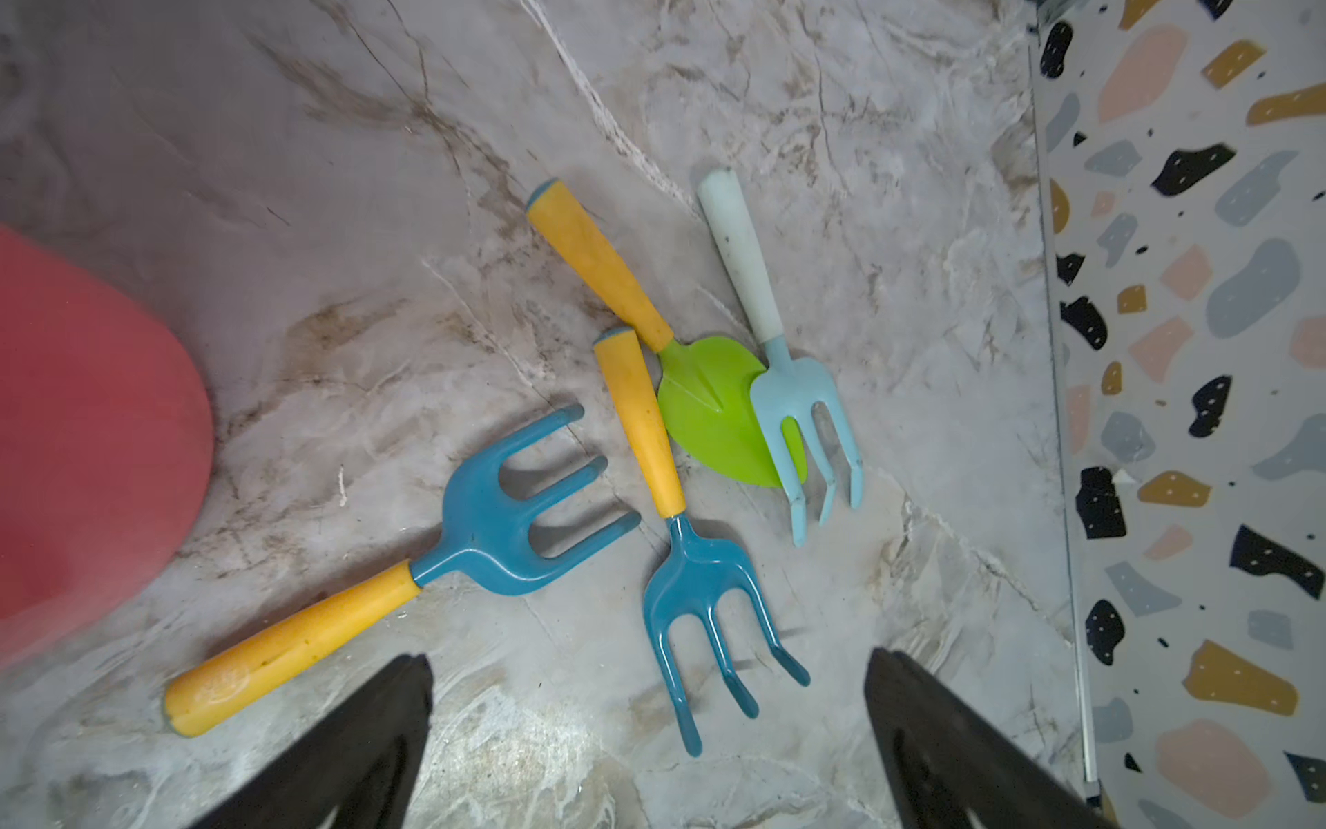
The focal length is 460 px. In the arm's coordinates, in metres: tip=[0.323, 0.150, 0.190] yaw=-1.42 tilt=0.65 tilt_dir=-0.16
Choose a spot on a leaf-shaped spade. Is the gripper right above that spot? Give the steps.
Leaf-shaped spade: at (718, 424)
Spot straight below the gripper: (588, 561)
Gap right in the picture ≈ 0.078 m
Gap up in the picture ≈ 0.071 m
Picture right, in the arm's axes = (cos(yaw), sin(yaw)) = (cos(-1.42), sin(-1.42)) = (0.150, -0.989)
Picture up, in the arm's axes = (-sin(yaw), cos(yaw)) = (0.989, 0.150)
Move = gap right · picture right + gap up · picture up = 0.078 · (0.150, -0.989) + 0.071 · (0.989, 0.150) = (0.082, -0.066) m
Target = tip + move = (0.323, 0.150) + (0.082, -0.066) = (0.405, 0.084) m
Distance to move = √(0.082² + (-0.066)²) = 0.105 m
Lined up (within 0.02 m)? 0.105 ≥ 0.02, so no
